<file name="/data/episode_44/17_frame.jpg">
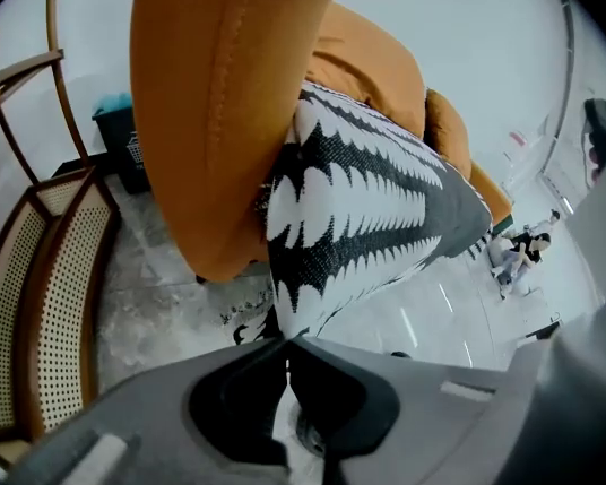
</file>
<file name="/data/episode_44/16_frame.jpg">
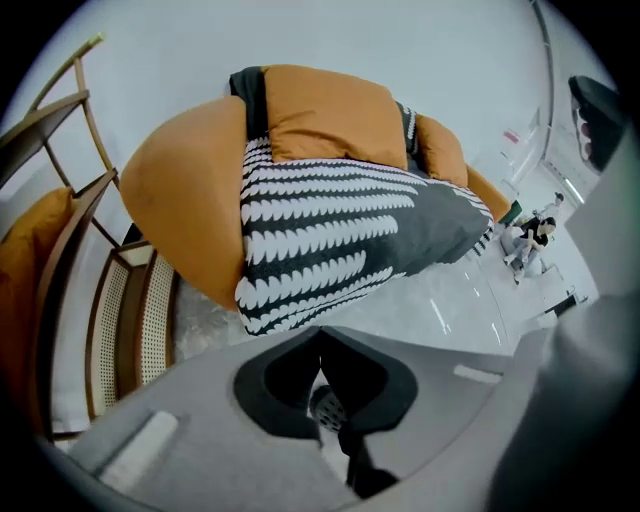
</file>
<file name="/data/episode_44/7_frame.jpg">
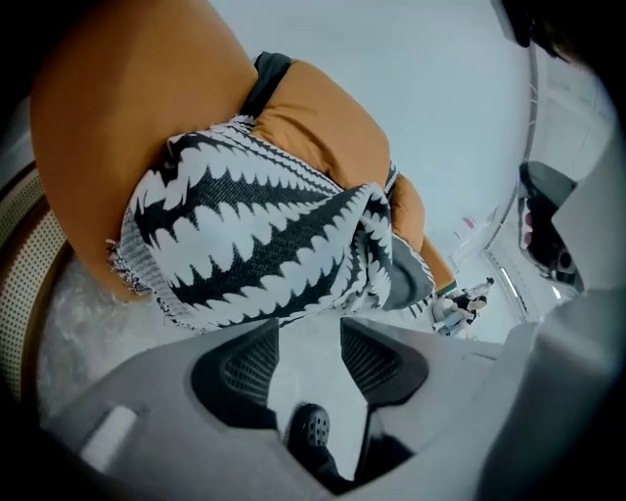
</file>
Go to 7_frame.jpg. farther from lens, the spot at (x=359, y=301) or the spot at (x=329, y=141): spot at (x=329, y=141)
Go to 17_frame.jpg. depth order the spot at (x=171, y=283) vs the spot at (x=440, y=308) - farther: spot at (x=440, y=308)
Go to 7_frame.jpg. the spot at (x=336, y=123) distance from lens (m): 0.339
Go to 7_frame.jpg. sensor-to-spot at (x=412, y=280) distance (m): 0.470
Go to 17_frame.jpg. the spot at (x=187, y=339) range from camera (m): 0.295
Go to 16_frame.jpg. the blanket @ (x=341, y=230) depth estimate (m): 0.268
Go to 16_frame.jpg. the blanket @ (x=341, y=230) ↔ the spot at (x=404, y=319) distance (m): 0.581
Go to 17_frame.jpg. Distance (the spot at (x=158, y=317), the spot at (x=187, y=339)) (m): 0.088
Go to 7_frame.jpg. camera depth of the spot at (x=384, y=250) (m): 0.249
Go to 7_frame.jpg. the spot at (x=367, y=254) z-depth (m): 0.264
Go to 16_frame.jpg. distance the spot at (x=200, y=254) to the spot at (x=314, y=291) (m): 0.178
